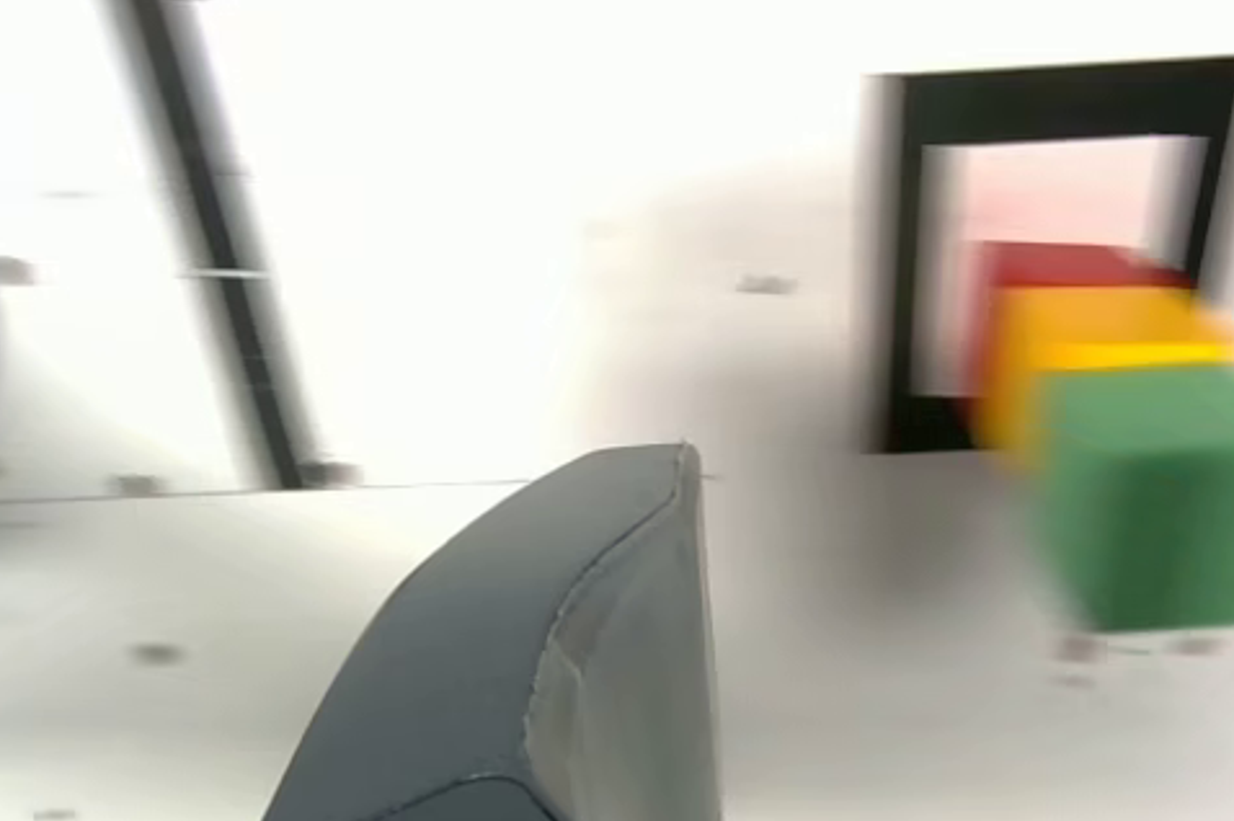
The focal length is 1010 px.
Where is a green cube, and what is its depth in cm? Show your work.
Position in the image: (1178, 471)
Endpoints: (1183, 367), (1183, 628)
Apparent size = 628 - 367 = 261 px
Real size: about 5.3 cm
Distance from the camera = focal length * real size / apparent size = 1010 * 5.3 / 261 = 20.5 cm
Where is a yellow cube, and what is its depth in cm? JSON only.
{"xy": [1121, 326], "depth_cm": 22.4}
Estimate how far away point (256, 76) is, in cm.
25.6
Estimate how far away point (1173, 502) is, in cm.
19.0
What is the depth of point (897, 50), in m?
0.251
